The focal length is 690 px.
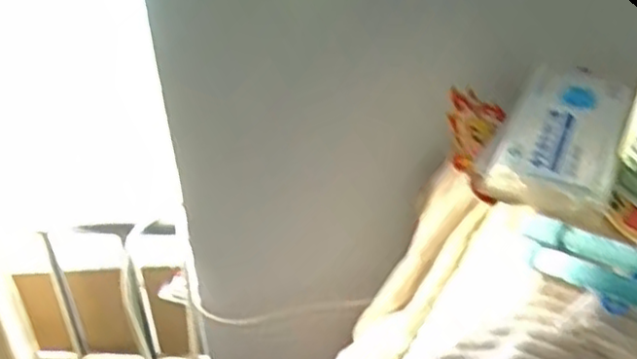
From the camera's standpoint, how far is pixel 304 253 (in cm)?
108.9

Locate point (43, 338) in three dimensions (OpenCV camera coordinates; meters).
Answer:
(-0.502, 0.289, 1.255)

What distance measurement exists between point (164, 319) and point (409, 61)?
0.573 metres

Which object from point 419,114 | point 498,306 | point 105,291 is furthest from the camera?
point 105,291

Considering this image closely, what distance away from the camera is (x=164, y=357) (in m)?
1.153

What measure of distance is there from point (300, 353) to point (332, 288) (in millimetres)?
149

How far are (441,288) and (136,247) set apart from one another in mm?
498

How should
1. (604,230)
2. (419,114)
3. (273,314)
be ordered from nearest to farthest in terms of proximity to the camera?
(604,230), (419,114), (273,314)

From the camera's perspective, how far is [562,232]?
59.2 centimetres

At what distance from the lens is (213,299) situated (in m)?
1.039

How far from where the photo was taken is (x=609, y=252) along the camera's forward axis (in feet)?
1.842

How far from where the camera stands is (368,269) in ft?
3.760

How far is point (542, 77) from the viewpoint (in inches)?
28.48

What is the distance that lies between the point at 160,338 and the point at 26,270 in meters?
0.245

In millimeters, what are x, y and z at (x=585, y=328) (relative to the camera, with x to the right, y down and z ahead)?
(205, 114, 534)

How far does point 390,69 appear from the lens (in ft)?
3.153

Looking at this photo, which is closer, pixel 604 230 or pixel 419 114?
pixel 604 230

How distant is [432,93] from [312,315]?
16.50 inches

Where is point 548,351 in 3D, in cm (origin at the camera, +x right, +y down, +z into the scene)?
(18.1, 13.6, 55.0)

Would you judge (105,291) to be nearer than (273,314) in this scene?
No

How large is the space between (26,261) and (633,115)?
91.1 centimetres

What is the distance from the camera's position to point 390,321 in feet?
2.583

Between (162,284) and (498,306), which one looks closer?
(498,306)
